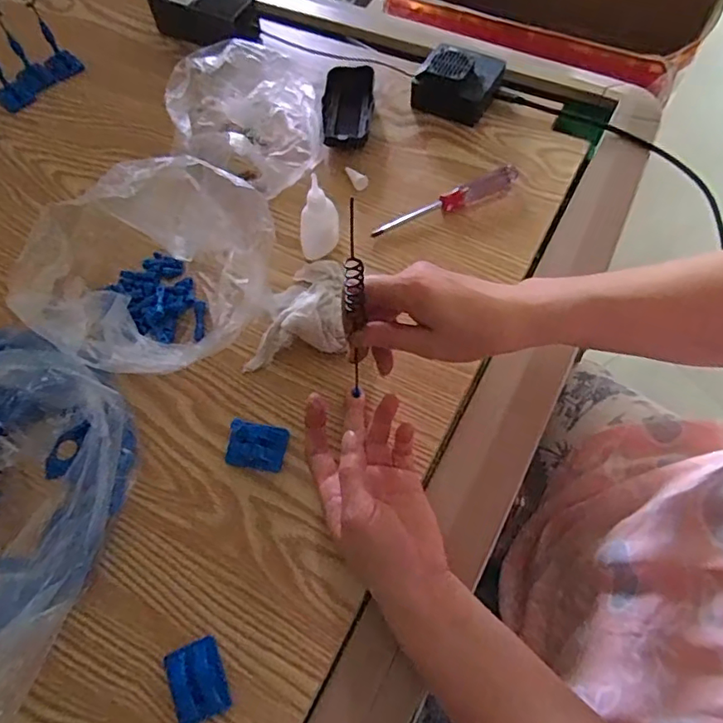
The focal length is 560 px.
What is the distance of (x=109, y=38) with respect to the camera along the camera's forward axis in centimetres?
69.3

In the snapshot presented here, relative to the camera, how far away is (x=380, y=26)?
2.223ft

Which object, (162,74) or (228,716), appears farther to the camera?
(162,74)

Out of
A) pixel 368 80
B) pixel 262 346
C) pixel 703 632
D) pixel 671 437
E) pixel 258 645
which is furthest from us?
pixel 368 80

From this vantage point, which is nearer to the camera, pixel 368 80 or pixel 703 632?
pixel 703 632

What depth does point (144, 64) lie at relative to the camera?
65.7 centimetres

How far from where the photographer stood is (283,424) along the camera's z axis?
1.450ft

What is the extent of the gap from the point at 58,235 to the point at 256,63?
0.960 feet

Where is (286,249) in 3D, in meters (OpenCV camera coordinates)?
(-0.072, -0.106, 0.522)

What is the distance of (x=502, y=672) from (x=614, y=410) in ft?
1.141

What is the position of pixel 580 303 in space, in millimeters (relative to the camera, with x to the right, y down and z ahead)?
(138, -37, 361)

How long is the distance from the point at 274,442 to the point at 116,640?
17.1cm

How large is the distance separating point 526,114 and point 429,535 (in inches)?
17.82

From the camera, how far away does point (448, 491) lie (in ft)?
1.979

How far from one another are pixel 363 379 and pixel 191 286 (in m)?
0.187

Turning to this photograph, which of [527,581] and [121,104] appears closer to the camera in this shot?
[527,581]

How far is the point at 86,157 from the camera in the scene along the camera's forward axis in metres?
0.594

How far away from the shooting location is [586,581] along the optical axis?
1.527ft

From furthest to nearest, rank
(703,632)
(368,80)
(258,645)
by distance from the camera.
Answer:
(368,80)
(258,645)
(703,632)

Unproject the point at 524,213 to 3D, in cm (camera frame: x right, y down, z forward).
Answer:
(15.4, -14.1, 53.7)

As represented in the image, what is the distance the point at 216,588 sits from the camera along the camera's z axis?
39.0cm

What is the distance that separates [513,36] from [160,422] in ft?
2.030

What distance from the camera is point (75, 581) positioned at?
13.88 inches
